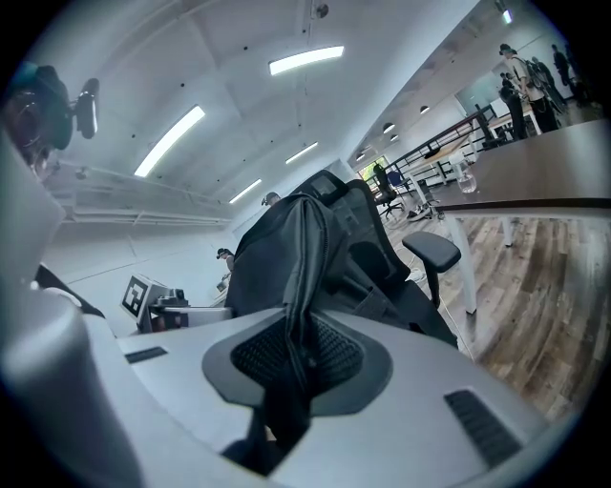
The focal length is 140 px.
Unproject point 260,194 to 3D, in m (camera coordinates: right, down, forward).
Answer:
(-1.757, -1.705, 5.245)

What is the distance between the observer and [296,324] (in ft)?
0.310

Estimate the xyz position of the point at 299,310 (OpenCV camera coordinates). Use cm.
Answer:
(-0.5, 5.0, 9.6)

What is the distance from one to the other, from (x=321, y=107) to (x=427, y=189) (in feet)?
11.896

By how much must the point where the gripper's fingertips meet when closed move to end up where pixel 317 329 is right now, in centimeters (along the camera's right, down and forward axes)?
(1.5, 0.8, -1.8)

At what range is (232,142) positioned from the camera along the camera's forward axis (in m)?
2.981

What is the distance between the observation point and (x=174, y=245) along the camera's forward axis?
102.66 inches

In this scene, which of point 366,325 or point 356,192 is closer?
point 366,325

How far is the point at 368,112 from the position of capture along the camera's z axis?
279.1cm

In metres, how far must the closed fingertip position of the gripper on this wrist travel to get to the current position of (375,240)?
0.659

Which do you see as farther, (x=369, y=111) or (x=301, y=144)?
(x=301, y=144)

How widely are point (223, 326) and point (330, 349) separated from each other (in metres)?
0.065

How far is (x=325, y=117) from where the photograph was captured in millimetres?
3838

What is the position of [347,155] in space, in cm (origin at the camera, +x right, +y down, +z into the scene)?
(153.6, -315.6, 489.3)

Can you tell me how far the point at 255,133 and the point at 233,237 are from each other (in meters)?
3.851

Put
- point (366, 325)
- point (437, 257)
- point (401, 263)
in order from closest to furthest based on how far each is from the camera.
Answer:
point (366, 325)
point (437, 257)
point (401, 263)

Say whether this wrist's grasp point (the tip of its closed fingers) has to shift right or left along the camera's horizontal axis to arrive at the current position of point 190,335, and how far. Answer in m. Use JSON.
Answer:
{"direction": "left", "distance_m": 0.048}

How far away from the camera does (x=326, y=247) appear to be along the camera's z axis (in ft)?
0.362

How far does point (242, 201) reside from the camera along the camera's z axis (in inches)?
208.21

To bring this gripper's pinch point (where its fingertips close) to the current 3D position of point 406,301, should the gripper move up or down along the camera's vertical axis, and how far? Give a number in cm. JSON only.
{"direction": "down", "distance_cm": 22.4}

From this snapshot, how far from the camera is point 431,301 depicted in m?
0.439

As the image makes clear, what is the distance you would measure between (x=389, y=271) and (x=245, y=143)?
4347 millimetres

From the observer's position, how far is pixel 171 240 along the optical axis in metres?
2.588

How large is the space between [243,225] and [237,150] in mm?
2778

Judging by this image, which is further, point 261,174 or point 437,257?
point 261,174

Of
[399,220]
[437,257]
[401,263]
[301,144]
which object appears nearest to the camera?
[437,257]

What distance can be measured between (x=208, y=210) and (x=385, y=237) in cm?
515.2
